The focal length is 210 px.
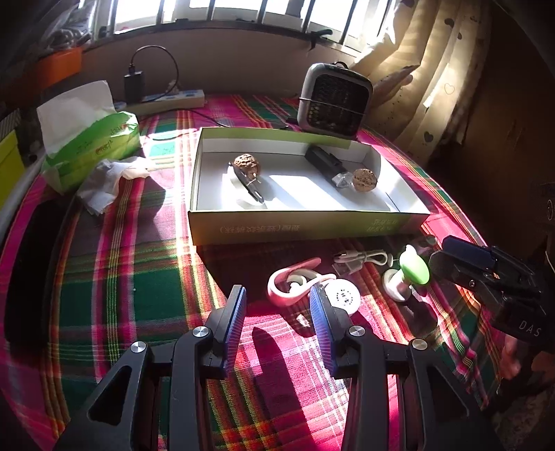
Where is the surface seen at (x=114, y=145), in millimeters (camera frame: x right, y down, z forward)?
(-192, -107, 181)

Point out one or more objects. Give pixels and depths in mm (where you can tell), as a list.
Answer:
- green tissue pack (90,145)
- white cable (360,258)
- crumpled tissue (104,184): 161 mm
- pink looped gadget (295,277): 141 mm
- white disc (343,298): 131 mm
- open cardboard box (305,227): 162 mm

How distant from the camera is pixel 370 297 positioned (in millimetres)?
156

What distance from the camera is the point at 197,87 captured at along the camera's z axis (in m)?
0.447

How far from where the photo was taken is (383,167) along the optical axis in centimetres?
25.9

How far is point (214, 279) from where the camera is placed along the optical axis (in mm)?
143

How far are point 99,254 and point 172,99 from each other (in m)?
0.345

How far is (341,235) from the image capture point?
0.184 meters

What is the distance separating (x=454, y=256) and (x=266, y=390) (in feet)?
0.494

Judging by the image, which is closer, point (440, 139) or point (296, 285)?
point (296, 285)

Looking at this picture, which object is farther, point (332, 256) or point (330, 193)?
point (330, 193)

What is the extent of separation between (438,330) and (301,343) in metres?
0.137

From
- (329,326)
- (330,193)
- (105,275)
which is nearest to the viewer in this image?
(329,326)

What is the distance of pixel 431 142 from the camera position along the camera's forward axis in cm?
69.1

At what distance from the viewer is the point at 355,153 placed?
0.284m

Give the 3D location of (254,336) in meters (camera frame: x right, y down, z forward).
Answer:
(-0.014, 0.063, 0.123)

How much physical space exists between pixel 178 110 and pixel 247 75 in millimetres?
268

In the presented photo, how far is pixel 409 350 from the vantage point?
0.062m
